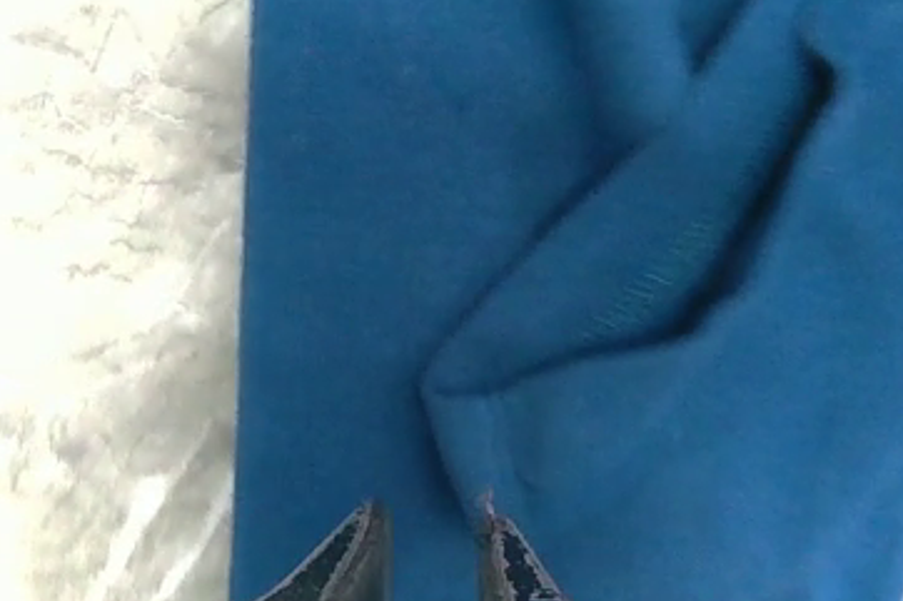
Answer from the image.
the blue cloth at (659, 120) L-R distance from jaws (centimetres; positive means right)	4.0
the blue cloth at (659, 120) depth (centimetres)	18.1
